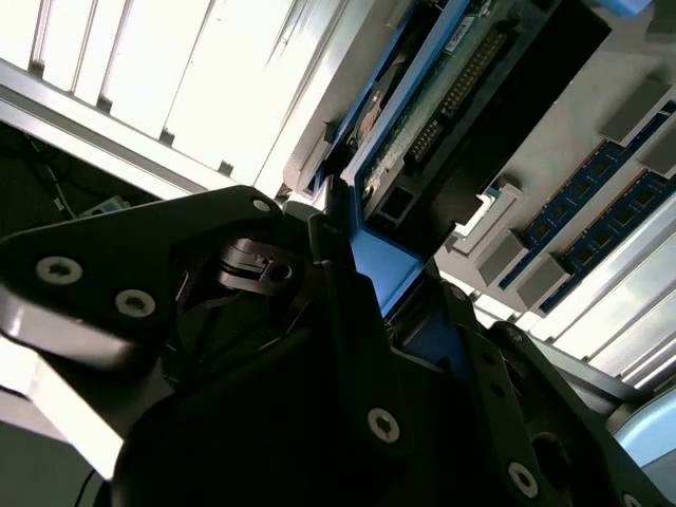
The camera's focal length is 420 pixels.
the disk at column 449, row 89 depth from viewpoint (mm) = 110
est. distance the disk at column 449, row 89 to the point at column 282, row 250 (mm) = 61
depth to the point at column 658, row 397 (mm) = 327
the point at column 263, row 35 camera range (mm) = 230
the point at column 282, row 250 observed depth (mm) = 108
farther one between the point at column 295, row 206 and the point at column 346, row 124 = point at column 346, row 124
